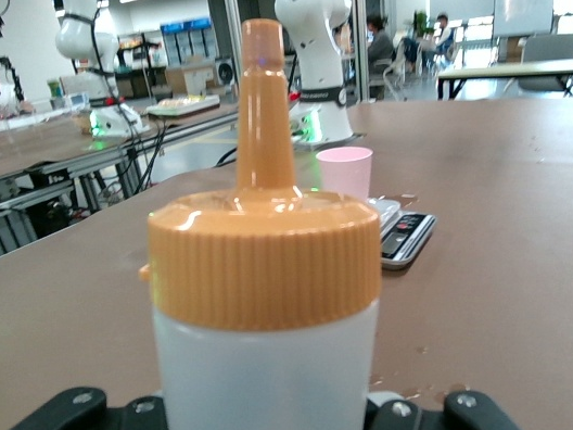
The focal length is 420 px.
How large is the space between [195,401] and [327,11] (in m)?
1.068

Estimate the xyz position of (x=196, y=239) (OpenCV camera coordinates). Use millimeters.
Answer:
(-17, 5, 81)

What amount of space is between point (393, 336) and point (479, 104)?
1294 millimetres

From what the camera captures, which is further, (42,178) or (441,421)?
(42,178)

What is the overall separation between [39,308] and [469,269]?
52.8 cm

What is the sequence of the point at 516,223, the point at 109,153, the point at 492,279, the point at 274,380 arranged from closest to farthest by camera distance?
the point at 274,380 → the point at 492,279 → the point at 516,223 → the point at 109,153

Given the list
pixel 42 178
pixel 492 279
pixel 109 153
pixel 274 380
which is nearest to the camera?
pixel 274 380

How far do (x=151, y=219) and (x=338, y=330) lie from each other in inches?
1.79

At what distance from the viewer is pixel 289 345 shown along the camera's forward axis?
84 millimetres

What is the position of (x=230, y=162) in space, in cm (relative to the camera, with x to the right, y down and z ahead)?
(-13.3, -12.7, 102.5)

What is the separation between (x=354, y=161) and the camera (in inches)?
21.15

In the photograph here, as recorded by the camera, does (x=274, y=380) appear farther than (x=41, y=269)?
No

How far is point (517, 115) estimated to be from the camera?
1.214 meters

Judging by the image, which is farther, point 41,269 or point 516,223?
point 41,269

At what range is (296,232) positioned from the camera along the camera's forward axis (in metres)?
0.081

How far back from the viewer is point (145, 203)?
84.2cm

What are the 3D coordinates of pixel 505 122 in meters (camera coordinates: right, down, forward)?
(0.624, -0.265, 1.157)

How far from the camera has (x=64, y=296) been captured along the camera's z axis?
1.822 feet

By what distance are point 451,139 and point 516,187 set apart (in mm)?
371

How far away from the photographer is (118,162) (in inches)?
61.42

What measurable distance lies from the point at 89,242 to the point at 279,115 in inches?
27.22

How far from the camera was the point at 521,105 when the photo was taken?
1.341 metres

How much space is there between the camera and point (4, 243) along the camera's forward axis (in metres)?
1.351
